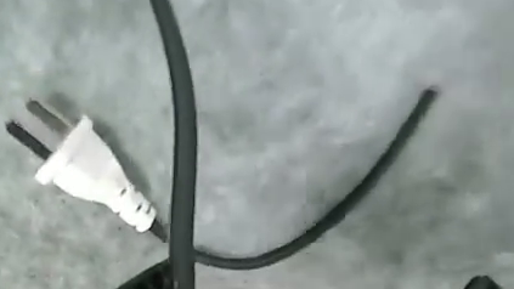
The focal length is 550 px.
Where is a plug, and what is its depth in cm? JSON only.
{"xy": [80, 165], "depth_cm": 17.2}
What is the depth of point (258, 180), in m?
0.185
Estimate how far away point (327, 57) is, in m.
0.177
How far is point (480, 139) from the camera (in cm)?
18.9
